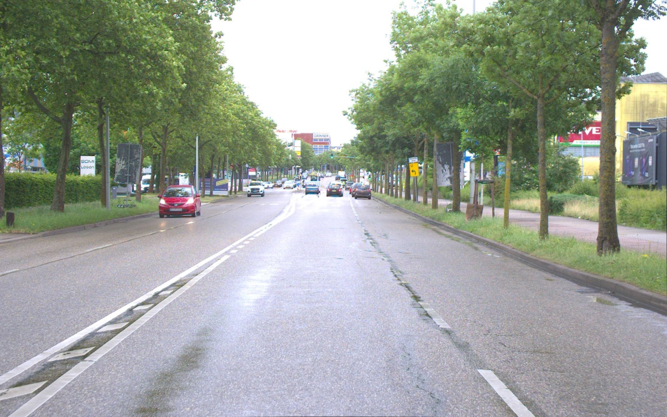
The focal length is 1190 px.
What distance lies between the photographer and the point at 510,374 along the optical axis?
9928mm

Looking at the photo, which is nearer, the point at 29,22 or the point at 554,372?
the point at 554,372

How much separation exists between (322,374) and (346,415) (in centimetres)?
171

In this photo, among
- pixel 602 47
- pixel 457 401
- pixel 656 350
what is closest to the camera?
pixel 457 401

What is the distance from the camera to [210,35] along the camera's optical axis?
46.6 metres

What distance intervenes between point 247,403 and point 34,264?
15195 millimetres

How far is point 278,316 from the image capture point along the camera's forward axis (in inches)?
542

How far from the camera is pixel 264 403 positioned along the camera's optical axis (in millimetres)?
8324

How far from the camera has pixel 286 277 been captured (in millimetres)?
18954

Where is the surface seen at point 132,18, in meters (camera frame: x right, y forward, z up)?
(-6.29, 37.77, 5.85)

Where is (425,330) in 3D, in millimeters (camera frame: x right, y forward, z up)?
(996, 12662, -1337)

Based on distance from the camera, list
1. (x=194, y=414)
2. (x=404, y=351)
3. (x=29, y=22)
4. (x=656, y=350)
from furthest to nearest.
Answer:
(x=29, y=22) → (x=656, y=350) → (x=404, y=351) → (x=194, y=414)

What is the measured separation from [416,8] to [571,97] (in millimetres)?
25588

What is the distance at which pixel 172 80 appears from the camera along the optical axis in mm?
40283

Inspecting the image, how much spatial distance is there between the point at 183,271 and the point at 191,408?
40.0ft

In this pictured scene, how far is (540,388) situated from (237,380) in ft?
7.74

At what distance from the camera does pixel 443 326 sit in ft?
42.9

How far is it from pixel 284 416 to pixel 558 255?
18447 millimetres

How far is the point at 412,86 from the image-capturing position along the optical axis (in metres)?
51.0

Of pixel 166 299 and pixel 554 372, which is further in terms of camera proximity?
pixel 166 299

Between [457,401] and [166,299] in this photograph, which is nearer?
[457,401]

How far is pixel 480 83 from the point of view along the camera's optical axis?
3770 centimetres

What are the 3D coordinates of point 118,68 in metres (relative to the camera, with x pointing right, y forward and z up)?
(-6.94, 38.82, 4.39)
